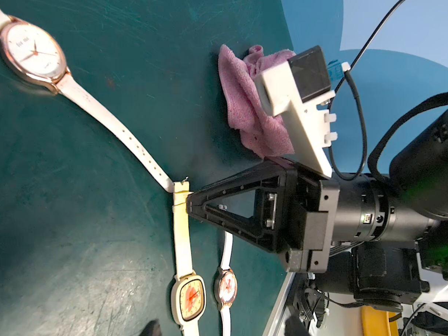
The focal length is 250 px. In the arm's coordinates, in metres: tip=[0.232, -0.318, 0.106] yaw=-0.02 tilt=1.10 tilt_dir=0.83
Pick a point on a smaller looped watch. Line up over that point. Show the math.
Smaller looped watch: pixel (225, 286)
Spot straight below the gripper: (100, 297)
Gap right in the picture ~ 0.118 m
Gap up in the picture ~ -0.005 m, after correcting for the viewing angle (in raw pixels, the point is above the landing spot)
Picture right, in the arm's axes = (cos(yaw), sin(yaw)) = (cos(-0.02), sin(-0.02)) = (1.000, -0.020)
Picture up, in the arm's axes = (-sin(yaw), cos(yaw)) = (0.020, 1.000)
Move = gap right * picture right + gap up * picture up = 0.118 * (1.000, -0.020) + (-0.005) * (0.020, 1.000) = (0.118, -0.007) m
Goal = tip + move = (0.232, -0.318) + (0.118, -0.007) = (0.350, -0.325) m
Distance to move = sqrt(0.118**2 + (-0.007)**2) = 0.118 m
Lined up to begin with (within 0.02 m)? 0.118 >= 0.02, so no
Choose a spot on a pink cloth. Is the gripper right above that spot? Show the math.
Pink cloth: pixel (264, 133)
Spot straight below the gripper: (100, 297)
Gap right in the picture ~ 0.156 m
Gap up in the picture ~ 0.149 m
Picture right, in the arm's axes = (cos(yaw), sin(yaw)) = (cos(-0.02), sin(-0.02)) = (1.000, -0.020)
Picture up, in the arm's axes = (-sin(yaw), cos(yaw)) = (0.020, 1.000)
Move = gap right * picture right + gap up * picture up = 0.156 * (1.000, -0.020) + 0.149 * (0.020, 1.000) = (0.159, 0.146) m
Goal = tip + move = (0.232, -0.318) + (0.159, 0.146) = (0.391, -0.172) m
Distance to move = sqrt(0.159**2 + 0.146**2) = 0.216 m
Lined up (within 0.02 m)? 0.216 >= 0.02, so no
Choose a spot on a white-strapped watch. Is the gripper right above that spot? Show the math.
White-strapped watch: pixel (30, 50)
Spot straight below the gripper: (100, 297)
Gap right in the picture ~ -0.059 m
Gap up in the picture ~ 0.122 m
Picture right, in the arm's axes = (cos(yaw), sin(yaw)) = (cos(-0.02), sin(-0.02)) = (1.000, -0.020)
Picture up, in the arm's axes = (-sin(yaw), cos(yaw)) = (0.020, 1.000)
Move = gap right * picture right + gap up * picture up = -0.059 * (1.000, -0.020) + 0.122 * (0.020, 1.000) = (-0.057, 0.123) m
Goal = tip + move = (0.232, -0.318) + (-0.057, 0.123) = (0.175, -0.195) m
Distance to move = sqrt((-0.057)**2 + 0.123**2) = 0.136 m
Lined up (within 0.02 m)? 0.136 >= 0.02, so no
